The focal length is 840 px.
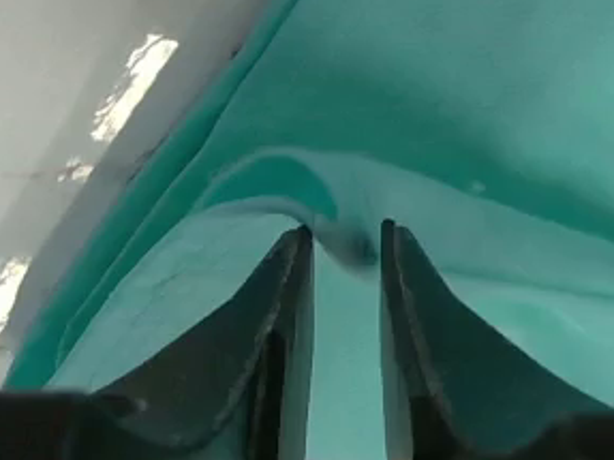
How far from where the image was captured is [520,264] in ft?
0.711

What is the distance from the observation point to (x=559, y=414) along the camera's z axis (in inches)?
2.82

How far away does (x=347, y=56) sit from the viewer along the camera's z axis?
171 millimetres

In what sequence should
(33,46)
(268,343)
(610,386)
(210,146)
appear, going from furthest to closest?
(610,386)
(210,146)
(33,46)
(268,343)

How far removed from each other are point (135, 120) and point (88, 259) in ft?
0.124

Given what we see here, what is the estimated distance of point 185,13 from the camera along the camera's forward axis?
158 millimetres

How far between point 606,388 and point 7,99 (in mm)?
202

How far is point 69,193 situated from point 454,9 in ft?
0.294

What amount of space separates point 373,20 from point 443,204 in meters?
0.054

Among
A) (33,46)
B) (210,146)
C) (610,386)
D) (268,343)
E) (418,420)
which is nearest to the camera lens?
(418,420)

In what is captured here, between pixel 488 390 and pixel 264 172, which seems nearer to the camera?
pixel 488 390

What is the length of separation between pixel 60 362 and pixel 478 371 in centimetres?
14.6

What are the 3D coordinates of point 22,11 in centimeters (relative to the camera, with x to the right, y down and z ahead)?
(-5.1, -3.9, 15.0)

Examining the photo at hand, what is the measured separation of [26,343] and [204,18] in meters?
0.093

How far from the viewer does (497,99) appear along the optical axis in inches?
7.39

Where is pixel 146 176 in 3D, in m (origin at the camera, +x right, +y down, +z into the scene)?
(-0.034, -0.012, 0.180)

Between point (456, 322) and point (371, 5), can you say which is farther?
point (371, 5)

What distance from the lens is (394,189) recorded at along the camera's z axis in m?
0.194

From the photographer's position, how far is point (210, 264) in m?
0.188

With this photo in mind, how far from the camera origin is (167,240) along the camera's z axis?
0.621 feet

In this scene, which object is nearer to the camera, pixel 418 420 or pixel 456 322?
pixel 418 420

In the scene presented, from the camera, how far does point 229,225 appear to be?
18.7 centimetres

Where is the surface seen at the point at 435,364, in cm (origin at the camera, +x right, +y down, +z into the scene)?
(1.3, 1.3, 8.6)
